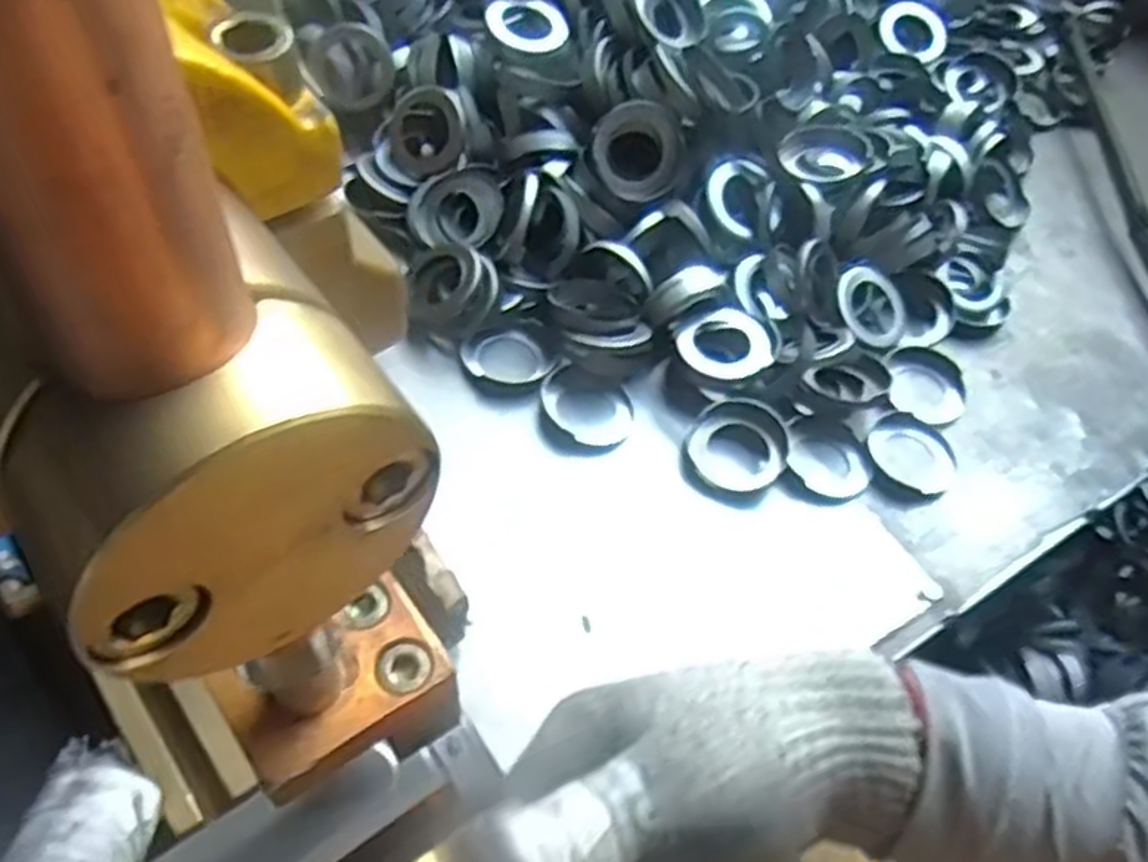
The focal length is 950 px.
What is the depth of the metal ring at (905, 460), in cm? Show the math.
Edge pixels: (871, 427), (953, 484)
Actual size ~ 5.9 cm
Size in pixels = sqrt((953 - 871)**2 + (484 - 427)**2) = 100 px
Depth = focal length * actual size / size in pixels = 950 * 5.9 / 100 = 56.0 cm
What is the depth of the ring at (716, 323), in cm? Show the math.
Edge pixels: (675, 344), (772, 344)
Actual size ~ 5.7 cm
Size in pixels = 772 - 675 = 97 px
Depth = focal length * actual size / size in pixels = 950 * 5.7 / 97 = 55.8 cm
